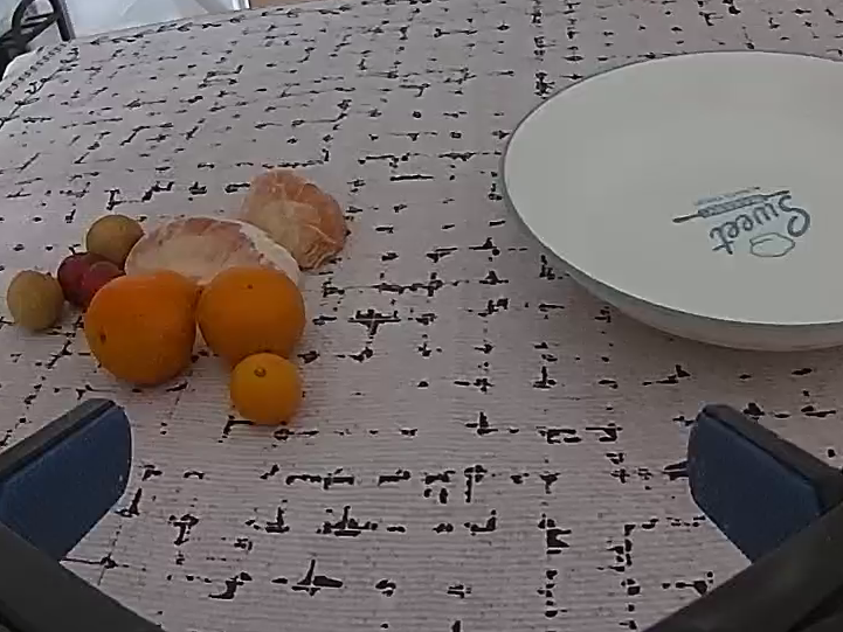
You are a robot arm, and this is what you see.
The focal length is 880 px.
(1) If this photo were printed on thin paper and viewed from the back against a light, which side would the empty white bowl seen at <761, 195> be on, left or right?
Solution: left
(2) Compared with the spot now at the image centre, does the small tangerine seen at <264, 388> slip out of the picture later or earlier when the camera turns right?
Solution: earlier
